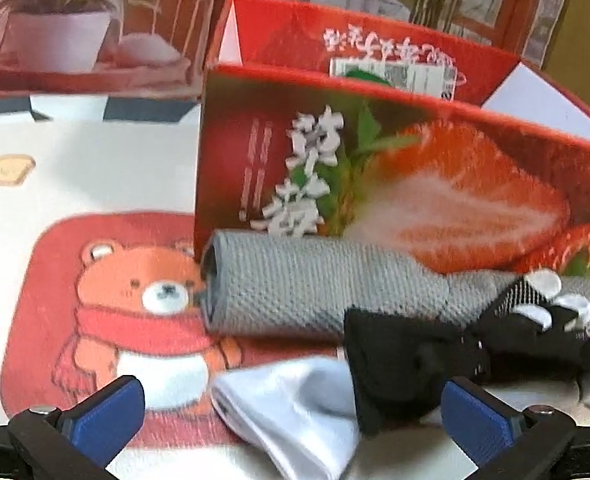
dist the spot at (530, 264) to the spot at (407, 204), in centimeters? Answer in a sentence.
The distance separating the spot at (530, 264) and the spot at (407, 204) is roughly 11.5 centimeters.
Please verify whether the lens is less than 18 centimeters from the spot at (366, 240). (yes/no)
No.
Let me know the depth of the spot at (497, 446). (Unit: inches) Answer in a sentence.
In this image, the depth of the spot at (497, 446) is roughly 3.9 inches.
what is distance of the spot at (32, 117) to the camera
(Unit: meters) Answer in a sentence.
In this image, the depth of the spot at (32, 117) is roughly 0.430 meters.
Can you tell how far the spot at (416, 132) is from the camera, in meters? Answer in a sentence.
Looking through the camera, the spot at (416, 132) is about 0.255 meters away.
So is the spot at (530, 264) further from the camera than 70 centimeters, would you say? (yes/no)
No.
